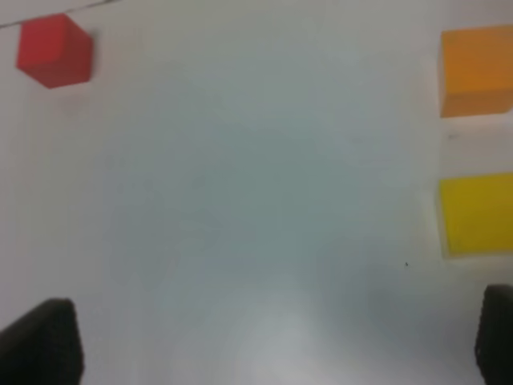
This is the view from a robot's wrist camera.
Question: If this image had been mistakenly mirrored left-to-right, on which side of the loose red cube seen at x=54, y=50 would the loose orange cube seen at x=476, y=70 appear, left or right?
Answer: left

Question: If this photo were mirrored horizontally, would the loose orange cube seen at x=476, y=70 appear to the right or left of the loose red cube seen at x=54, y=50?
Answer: left

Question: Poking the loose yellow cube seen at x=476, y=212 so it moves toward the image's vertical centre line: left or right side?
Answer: right

